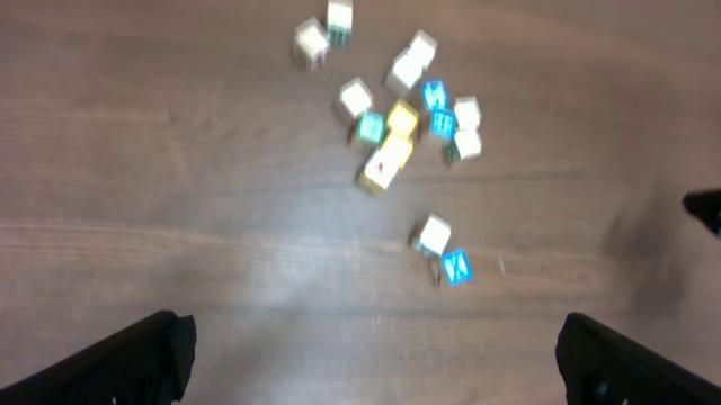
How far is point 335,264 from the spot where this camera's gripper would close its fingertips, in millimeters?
302

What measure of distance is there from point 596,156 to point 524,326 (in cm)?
27.6

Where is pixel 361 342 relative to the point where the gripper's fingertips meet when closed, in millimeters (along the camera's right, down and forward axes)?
(0, 113, 290)

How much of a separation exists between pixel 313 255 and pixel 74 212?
0.749 feet

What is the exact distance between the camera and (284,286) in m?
0.376

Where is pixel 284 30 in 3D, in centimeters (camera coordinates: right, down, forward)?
(-9.2, -20.7, 43.6)

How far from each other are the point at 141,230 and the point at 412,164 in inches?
11.78

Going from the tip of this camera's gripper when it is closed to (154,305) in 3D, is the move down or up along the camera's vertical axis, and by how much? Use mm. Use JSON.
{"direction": "down", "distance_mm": 62}

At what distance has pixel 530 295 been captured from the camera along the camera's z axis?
17.78 inches

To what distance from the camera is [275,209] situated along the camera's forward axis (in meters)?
0.390

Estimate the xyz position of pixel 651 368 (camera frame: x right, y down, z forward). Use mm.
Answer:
(52, 30, 65)

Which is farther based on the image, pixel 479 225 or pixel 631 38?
pixel 631 38

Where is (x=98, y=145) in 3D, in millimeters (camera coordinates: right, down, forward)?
(-258, -57, 356)

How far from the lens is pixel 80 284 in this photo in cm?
32.8

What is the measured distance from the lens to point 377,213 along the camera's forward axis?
1.377ft

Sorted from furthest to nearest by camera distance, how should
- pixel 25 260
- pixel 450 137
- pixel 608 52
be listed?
pixel 608 52
pixel 450 137
pixel 25 260

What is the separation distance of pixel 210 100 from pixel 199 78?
28 mm

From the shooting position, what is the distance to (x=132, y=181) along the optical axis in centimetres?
35.7

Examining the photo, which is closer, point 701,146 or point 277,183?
point 277,183

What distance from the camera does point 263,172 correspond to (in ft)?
1.293

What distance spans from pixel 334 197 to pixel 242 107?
0.141 metres

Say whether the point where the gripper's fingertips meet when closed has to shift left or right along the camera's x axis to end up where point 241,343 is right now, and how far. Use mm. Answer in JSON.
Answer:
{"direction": "left", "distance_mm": 116}

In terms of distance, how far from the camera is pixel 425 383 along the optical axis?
1.294ft

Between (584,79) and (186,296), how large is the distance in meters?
0.616

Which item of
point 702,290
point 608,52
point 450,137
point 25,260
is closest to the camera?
point 25,260

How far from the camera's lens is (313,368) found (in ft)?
1.206

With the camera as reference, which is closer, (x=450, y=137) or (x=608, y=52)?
(x=450, y=137)
